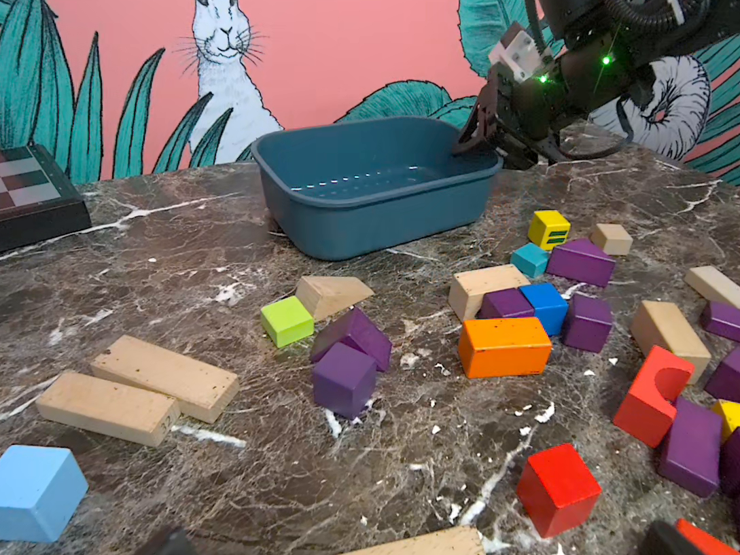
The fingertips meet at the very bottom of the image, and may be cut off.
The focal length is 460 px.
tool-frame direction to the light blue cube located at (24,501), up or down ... Down
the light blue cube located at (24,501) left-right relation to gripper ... Left
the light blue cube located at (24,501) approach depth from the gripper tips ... 7.9 cm
